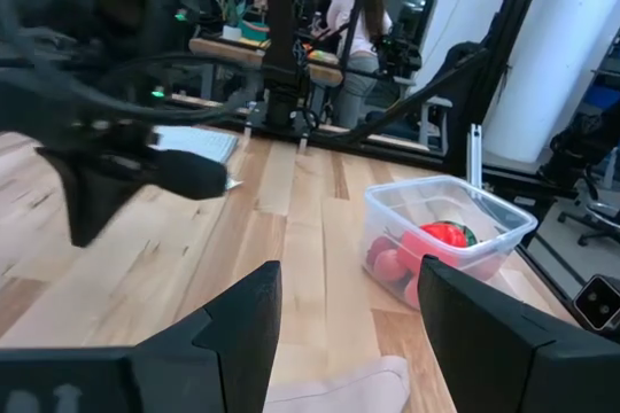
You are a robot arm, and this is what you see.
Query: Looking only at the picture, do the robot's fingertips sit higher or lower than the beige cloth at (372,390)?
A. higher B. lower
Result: A
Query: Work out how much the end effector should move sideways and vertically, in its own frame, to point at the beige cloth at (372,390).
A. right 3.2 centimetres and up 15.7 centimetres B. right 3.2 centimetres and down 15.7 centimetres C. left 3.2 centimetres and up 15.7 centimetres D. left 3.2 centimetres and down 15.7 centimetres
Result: B
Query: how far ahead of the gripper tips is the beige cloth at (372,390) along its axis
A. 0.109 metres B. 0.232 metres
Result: A
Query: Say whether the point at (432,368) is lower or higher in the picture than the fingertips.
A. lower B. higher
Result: A
